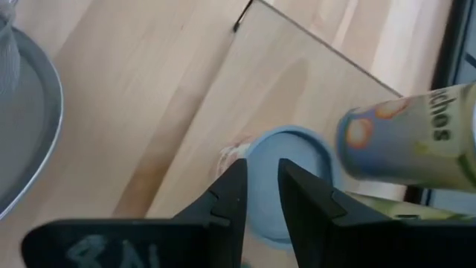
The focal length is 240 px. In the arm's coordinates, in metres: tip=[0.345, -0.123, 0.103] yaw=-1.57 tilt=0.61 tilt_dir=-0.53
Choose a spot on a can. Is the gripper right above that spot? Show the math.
Can: at (405, 138)
Spot straight below the gripper: (207, 172)
Offset right in the image ≈ 0.102 m
Offset up in the image ≈ 0.023 m
Image right, in the arm's axes = (cos(yaw), sin(yaw)) = (cos(-1.57), sin(-1.57)) = (0.001, -1.000)
Image up, in the arm's axes = (-sin(yaw), cos(yaw)) = (1.000, 0.001)
Move = offset right × image right + offset up × image up = 0.102 × (0.001, -1.000) + 0.023 × (1.000, 0.001) = (0.023, -0.102) m
Target = tip + move = (0.345, -0.123) + (0.023, -0.102) = (0.368, -0.225) m
Length of the move = √(0.023² + (-0.102)²) = 0.105 m
Lined up (within 0.02 m)? 0.105 ≥ 0.02, so no
